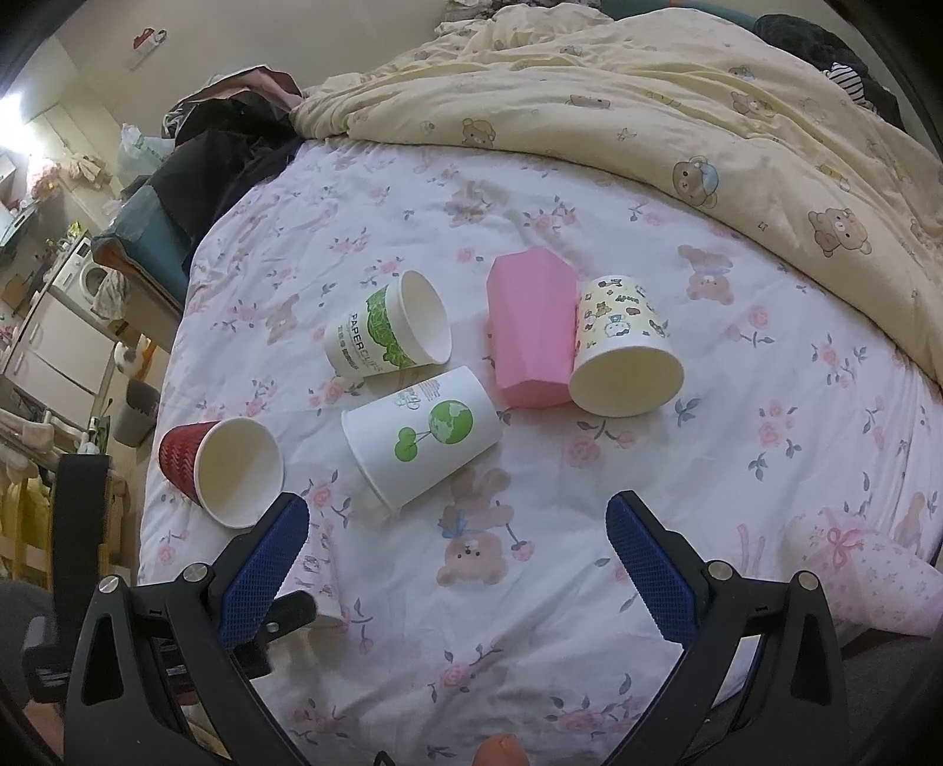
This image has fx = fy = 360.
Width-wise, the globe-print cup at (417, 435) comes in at 0.056 m.
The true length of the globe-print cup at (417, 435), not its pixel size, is 0.082 m.
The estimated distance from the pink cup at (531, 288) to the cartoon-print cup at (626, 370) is 0.082 m.
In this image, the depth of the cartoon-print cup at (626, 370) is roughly 0.188 m.
